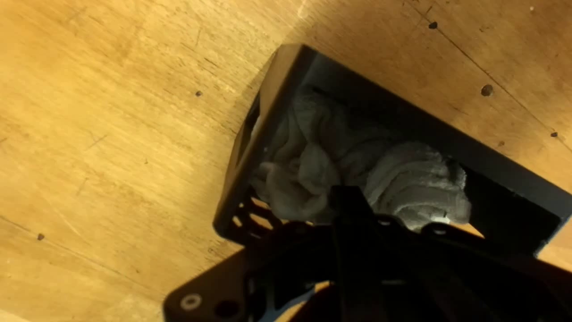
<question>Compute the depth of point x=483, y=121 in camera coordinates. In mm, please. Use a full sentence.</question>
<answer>Seen from the camera, point x=483, y=121 lies at a depth of 268 millimeters.</answer>
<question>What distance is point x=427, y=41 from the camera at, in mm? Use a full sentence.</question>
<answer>Point x=427, y=41 lies at roughly 245 millimeters from the camera.</answer>
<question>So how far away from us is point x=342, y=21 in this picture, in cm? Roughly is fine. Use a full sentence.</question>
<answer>The estimated depth of point x=342, y=21 from the camera is 23 centimeters.</answer>
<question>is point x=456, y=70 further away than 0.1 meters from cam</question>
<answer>yes</answer>
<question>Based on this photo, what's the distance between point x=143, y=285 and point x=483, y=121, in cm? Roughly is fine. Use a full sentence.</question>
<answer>The distance separating point x=143, y=285 and point x=483, y=121 is roughly 32 centimeters.</answer>
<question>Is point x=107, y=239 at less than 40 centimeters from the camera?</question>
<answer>yes</answer>
